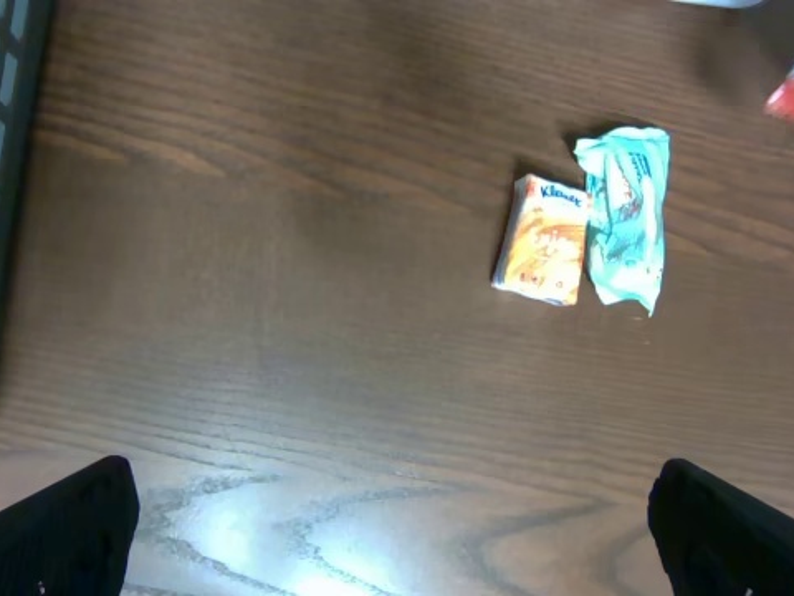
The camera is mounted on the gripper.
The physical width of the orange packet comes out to five centimetres.
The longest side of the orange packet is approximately seven centimetres.
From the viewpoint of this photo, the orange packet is thirty-three centimetres away.
